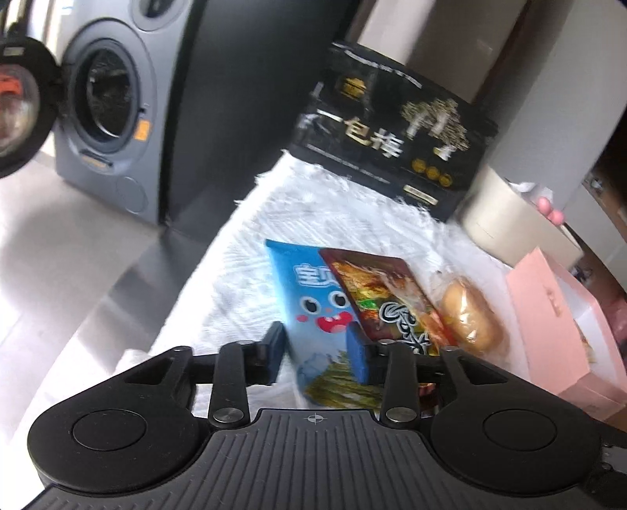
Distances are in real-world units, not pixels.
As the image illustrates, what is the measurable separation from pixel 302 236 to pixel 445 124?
233 mm

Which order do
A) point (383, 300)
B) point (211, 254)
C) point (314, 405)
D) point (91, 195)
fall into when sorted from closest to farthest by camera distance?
1. point (314, 405)
2. point (383, 300)
3. point (211, 254)
4. point (91, 195)

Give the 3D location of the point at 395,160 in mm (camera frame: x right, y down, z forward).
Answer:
(98, -118, 329)

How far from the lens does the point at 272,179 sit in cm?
29.3

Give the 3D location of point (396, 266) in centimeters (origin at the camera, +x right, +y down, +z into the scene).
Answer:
(5.7, 0.5, 19.6)

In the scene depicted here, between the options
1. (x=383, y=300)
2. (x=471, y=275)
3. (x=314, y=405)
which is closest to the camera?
(x=314, y=405)

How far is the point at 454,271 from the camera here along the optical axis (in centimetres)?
28.9

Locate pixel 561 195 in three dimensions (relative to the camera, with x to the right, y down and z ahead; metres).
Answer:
(1.032, -0.265, 0.869)

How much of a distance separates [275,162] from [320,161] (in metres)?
0.343

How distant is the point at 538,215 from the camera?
11.96 inches

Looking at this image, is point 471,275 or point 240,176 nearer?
point 471,275

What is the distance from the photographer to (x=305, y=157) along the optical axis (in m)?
0.343

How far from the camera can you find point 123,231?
79.4 cm

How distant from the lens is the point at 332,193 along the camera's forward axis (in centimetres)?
30.3

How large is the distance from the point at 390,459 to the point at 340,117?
33.6cm

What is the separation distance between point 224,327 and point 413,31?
0.486m

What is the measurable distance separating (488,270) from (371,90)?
265 mm

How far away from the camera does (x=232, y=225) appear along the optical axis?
21.9cm

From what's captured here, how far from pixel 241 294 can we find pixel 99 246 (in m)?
0.829

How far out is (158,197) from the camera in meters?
0.751

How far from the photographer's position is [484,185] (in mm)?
350

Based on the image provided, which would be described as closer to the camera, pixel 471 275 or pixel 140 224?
pixel 471 275

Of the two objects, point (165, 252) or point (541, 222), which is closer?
point (541, 222)
